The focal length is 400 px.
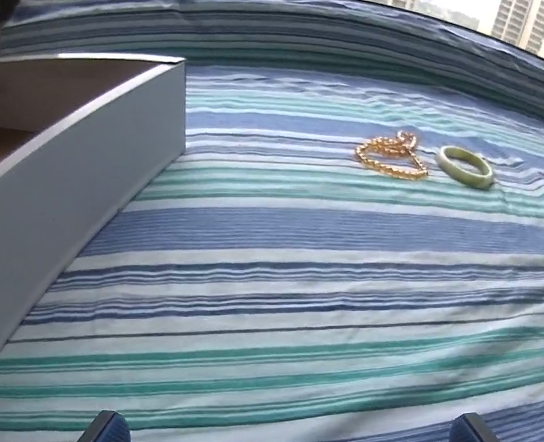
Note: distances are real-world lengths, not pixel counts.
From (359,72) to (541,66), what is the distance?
47.4 cm

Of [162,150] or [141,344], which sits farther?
[162,150]

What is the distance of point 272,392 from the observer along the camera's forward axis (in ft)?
0.68

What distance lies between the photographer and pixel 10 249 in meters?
0.21

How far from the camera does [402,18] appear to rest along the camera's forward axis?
0.68 meters

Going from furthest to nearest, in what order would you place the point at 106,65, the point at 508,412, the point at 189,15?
1. the point at 189,15
2. the point at 106,65
3. the point at 508,412

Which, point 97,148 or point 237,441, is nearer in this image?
point 237,441

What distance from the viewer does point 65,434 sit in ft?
0.56

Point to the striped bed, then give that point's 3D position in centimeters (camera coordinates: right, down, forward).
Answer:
(291, 277), at (1.4, 4.0, 27.9)

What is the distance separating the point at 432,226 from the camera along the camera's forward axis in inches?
13.77

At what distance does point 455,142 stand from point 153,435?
521 millimetres

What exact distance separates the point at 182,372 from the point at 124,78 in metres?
0.29

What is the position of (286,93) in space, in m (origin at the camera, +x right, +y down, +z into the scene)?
(0.020, -0.190, 0.567)

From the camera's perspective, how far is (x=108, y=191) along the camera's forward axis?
0.981 ft

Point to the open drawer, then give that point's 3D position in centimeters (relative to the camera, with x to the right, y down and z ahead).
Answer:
(34, 187), at (-14.6, -2.7, 21.5)

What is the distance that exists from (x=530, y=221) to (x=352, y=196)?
22.2 centimetres

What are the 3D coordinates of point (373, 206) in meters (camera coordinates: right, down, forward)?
(0.094, -0.015, 0.362)

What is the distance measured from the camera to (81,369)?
0.668 feet

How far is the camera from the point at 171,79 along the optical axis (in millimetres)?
334
